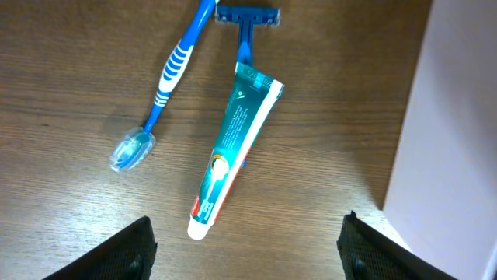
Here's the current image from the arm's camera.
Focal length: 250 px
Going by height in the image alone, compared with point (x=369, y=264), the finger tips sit higher.
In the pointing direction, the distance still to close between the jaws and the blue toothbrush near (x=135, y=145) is 91 mm.
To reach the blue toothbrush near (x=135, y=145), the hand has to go left.
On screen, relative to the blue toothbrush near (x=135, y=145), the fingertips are lower.
